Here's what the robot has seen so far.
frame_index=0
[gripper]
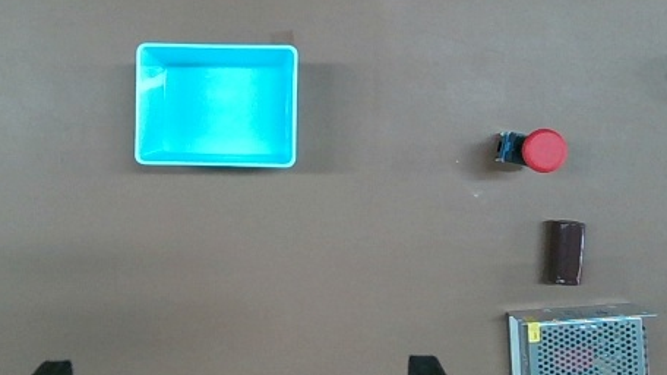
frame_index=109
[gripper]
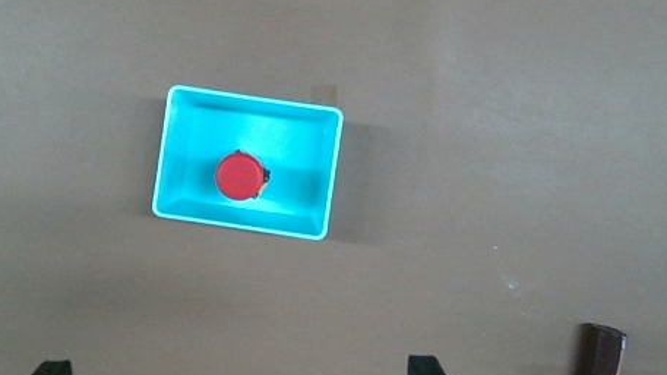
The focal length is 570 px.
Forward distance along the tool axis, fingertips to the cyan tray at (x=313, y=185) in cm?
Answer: 37.3 cm
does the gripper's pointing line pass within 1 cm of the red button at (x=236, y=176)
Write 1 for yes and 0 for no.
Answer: 0
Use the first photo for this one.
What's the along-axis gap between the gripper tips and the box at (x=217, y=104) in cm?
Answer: 42.1 cm
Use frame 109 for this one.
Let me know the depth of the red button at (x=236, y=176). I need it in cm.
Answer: 45.9 cm
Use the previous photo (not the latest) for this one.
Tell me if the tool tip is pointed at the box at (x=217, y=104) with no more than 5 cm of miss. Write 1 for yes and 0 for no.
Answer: 0
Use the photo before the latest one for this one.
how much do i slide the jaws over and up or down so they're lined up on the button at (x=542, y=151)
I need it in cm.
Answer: Right: 24.2 cm and up: 3.7 cm
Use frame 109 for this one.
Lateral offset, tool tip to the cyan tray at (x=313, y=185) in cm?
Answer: Right: 4.2 cm
